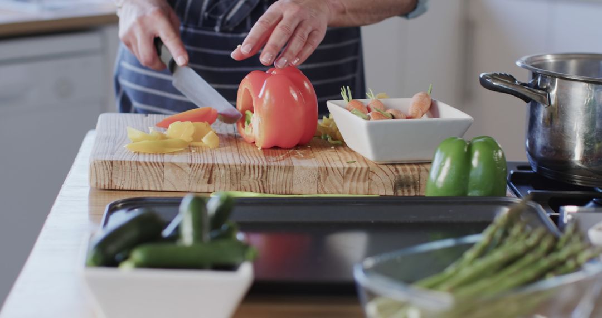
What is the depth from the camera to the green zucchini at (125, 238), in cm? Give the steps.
Edge pixels: (86, 265), (160, 217)
True size parallel to the image plane ≈ 8.6 cm
Size in pixels = sqrt((160 - 86)^2 + (265 - 217)^2) = 88 px
Focal length ≈ 740 px
Depth = focal length * true size / size in pixels = 740 * 8.6 / 88 = 72.3 cm
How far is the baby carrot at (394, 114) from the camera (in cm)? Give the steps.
Edge pixels: (385, 112), (406, 116)
True size parallel to the image plane ≈ 3.8 cm
Size in pixels = sqrt((406 - 385)^2 + (116 - 112)^2) = 21 px
Depth = focal length * true size / size in pixels = 740 * 3.8 / 21 = 133.9 cm
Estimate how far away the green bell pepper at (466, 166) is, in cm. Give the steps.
Edge pixels: (430, 166), (507, 166)
True size parallel to the image plane ≈ 11.2 cm
Size in pixels = 507 - 430 = 77 px
Depth = focal length * true size / size in pixels = 740 * 11.2 / 77 = 107.6 cm
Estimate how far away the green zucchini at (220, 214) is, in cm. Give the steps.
Edge pixels: (219, 193), (219, 229)
True size parallel to the image plane ≈ 3.7 cm
Size in pixels = 229 - 193 = 36 px
Depth = focal length * true size / size in pixels = 740 * 3.7 / 36 = 76.1 cm
